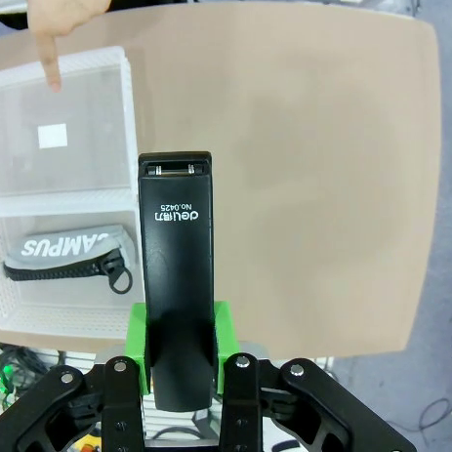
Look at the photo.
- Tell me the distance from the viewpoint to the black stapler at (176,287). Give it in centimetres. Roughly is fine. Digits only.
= 12
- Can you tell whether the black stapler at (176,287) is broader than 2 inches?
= no
